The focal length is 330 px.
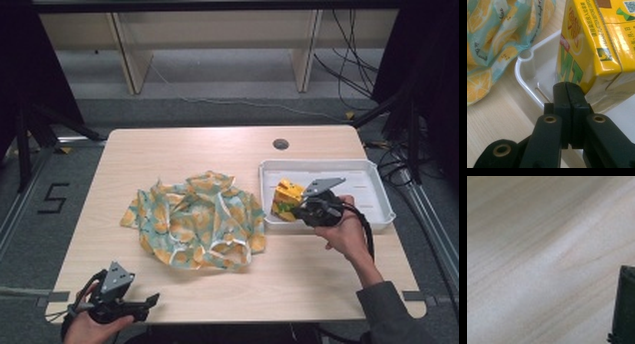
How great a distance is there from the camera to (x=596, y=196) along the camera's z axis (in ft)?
0.536

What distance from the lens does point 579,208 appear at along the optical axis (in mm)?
158

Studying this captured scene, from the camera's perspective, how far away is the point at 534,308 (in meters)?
0.132

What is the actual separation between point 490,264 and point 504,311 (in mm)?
21

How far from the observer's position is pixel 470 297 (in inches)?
5.02

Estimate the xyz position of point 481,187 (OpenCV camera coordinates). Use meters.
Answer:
(-0.033, -0.034, 0.152)

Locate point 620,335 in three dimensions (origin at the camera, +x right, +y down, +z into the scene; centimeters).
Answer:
(1.9, 2.2, 10.3)

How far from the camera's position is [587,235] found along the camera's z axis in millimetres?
152

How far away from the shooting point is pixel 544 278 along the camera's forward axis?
13.9 centimetres

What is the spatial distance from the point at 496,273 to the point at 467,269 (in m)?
0.012

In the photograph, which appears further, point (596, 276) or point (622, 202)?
point (622, 202)

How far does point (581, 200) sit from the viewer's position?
0.160m

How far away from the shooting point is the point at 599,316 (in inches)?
5.39

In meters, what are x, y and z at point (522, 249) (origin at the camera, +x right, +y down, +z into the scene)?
(-0.013, -0.005, 0.142)

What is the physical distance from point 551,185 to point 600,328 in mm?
70

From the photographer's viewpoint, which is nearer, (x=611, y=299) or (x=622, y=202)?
(x=611, y=299)

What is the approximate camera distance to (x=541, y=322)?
130 mm

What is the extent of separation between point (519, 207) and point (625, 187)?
0.053m

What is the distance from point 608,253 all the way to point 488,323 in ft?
0.198

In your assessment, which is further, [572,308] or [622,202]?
[622,202]

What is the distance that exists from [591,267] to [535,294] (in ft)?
0.090
